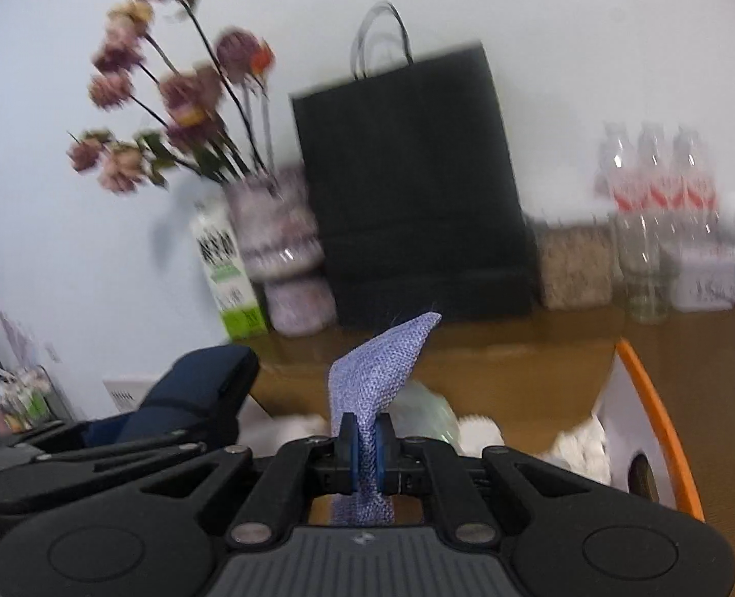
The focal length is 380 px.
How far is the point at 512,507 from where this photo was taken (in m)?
0.064

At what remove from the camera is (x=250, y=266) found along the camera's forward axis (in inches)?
21.30

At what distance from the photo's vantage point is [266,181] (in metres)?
0.482

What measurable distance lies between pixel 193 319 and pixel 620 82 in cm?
92.4

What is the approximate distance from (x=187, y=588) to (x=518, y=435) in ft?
0.901

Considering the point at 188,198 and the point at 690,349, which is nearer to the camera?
the point at 690,349

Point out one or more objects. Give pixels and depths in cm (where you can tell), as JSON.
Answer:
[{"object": "orange-rimmed tray", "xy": [656, 412], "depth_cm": 15.1}, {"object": "lilac knitted cloth", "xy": [380, 371]}]

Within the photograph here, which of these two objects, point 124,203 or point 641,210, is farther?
point 124,203

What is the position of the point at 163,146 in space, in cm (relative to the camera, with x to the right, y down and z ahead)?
(-31.8, -24.7, 50.4)

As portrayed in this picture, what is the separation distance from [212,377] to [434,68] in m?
0.388

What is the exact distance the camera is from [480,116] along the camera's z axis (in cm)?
37.5

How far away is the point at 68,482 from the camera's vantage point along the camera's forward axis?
0.280ft

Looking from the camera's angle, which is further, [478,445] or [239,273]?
[239,273]

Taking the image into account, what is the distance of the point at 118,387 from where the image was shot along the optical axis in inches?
40.71

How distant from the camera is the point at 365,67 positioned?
1.615 feet

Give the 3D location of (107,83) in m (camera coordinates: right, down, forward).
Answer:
(-0.372, -0.323, 0.389)

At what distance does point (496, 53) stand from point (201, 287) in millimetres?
695

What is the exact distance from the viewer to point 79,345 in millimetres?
1044
